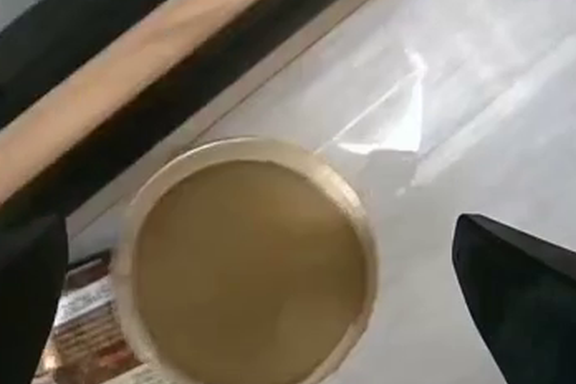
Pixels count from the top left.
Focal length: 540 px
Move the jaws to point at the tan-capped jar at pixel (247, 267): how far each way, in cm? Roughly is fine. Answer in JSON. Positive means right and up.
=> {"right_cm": 0, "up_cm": -1}
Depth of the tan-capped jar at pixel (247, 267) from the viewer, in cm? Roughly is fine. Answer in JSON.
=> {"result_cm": 12}
